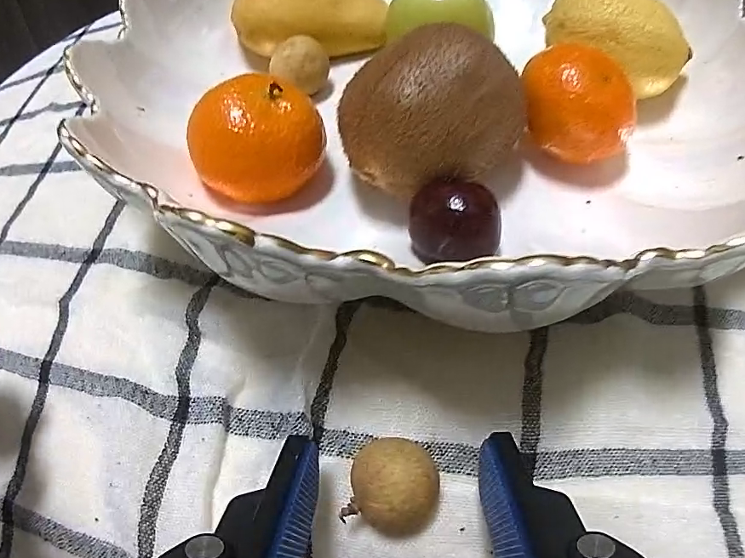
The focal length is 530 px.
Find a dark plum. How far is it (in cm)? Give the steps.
Location: (455, 219)
Edge pixels: (409, 222), (500, 215)
Apparent span = √((500 − 409)² + (222 − 215)²) = 91 px
True span ≈ 2.7 cm
Distance from the camera = focal length × true span ÷ apparent span = 530 × 2.7 ÷ 91 = 15.7 cm
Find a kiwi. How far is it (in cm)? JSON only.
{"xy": [432, 107], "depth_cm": 14.6}
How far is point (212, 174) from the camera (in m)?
0.161
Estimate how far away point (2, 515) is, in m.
0.126
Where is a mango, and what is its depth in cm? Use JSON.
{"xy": [304, 10], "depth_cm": 20.7}
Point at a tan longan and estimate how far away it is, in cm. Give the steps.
Location: (394, 486)
Edge pixels: (350, 478), (439, 497)
Apparent span = √((439 − 350)² + (497 − 478)²) = 91 px
True span ≈ 2.2 cm
Distance from the camera = focal length × true span ÷ apparent span = 530 × 2.2 ÷ 91 = 12.8 cm
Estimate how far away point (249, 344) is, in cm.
16.0
